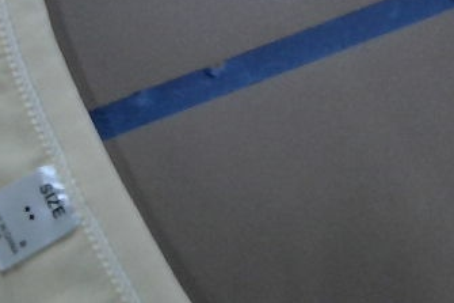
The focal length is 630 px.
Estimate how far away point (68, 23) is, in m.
0.192
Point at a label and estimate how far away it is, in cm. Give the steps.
Pixel: (19, 220)
Edges: (8, 185), (42, 249)
Apparent size = sqrt((42 - 8)**2 + (249 - 185)**2) = 72 px
True size ~ 2.1 cm
Depth = focal length * true size / apparent size = 630 * 2.1 / 72 = 18.4 cm
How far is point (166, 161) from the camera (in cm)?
18.1
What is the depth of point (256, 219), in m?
0.176
